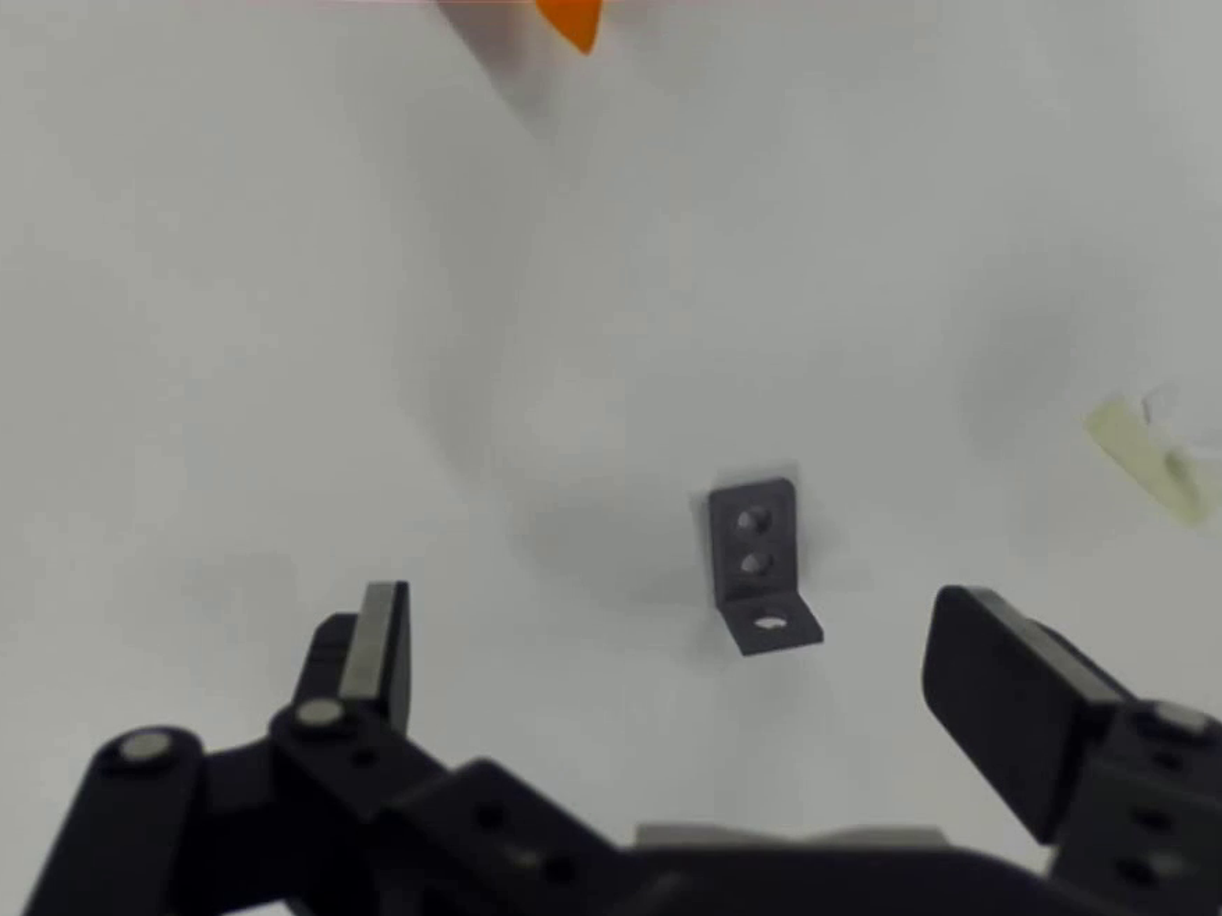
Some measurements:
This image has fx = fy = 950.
Question: Range to the black holed bracket located at (773, 624)? Measure in cm. Roughly is fine. Answer in a sentence.
Answer: It's about 18 centimetres away.

Question: How long does the black holed bracket located at (773, 624) measure from end to end? Measure in cm. Roughly is fine. Tell me briefly.
Answer: close to 3 centimetres

Question: Let me know whether the black holed bracket located at (773, 624) exceeds 3 centimetres in width. Write 1 for yes and 0 for no.
Answer: 0

